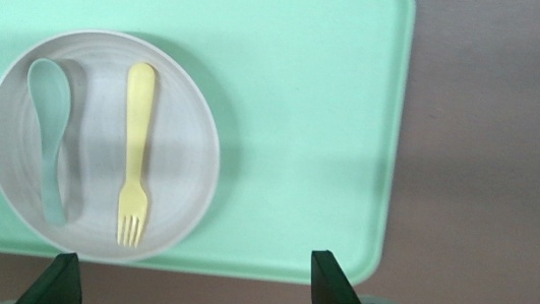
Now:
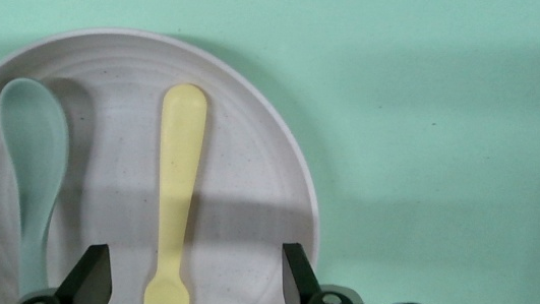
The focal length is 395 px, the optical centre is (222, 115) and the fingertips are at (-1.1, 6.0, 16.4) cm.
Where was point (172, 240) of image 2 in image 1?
[134, 162]
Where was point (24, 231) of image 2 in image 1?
[43, 156]
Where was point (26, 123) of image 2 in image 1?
[45, 87]
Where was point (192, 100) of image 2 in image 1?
[146, 73]
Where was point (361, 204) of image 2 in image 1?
[252, 139]
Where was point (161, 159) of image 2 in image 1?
[127, 110]
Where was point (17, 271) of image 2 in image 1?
[39, 183]
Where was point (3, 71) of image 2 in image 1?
[30, 54]
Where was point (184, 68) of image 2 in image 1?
[140, 53]
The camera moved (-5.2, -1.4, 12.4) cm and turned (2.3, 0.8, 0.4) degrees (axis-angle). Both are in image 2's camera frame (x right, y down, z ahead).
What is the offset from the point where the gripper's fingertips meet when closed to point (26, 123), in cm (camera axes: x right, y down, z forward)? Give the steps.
Same point in image 1: (45, 87)
Lens distortion: small, but the shift is too small to rely on once the turn is undone
Depth: about 20.1 cm
Right of the camera = (x - centre x) * depth / focal length = (26 - 222) * 20.1 / 395 = -10.0 cm
Down from the camera = (y - centre y) * depth / focal length = (123 - 115) * 20.1 / 395 = 0.4 cm
From the fingertips = (right, down, depth) - fingertips = (-10.0, 0.4, 20.1) - (-1.1, 6.0, 16.4) = (-8.9, -5.6, 3.7) cm
Between the fingers? no
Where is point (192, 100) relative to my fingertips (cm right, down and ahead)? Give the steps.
Same point in image 1: (146, 73)
Lens distortion: small
With the camera's turn undone = (146, 73) rotated by (-2.3, -0.8, -0.4) degrees = (140, 89)
Disparity in x = 140 - 192 = -52 px
Pixels from centre = 140 - 222 = -82 px
Depth = (focal length * move right - pixels from centre * move ahead) / disparity = (395 * (-5.2) - (-82) * 12.4) / (-52) = (-2054 - (-1016.8)) / (-52) = -1037.2 / (-52) = 19.9 cm
Right of the camera = (x - centre x) * depth / focal length = (192 - 222) * 19.9 / 395 = -1.5 cm
Down from the camera = (y - centre y) * depth / focal length = (100 - 115) * 19.9 / 395 = -0.8 cm
From the fingertips = (right, down, depth) - fingertips = (-1.5, -0.8, 19.9) - (-1.1, 6.0, 16.4) = (-0.4, -6.8, 3.5) cm
Between the fingers? no
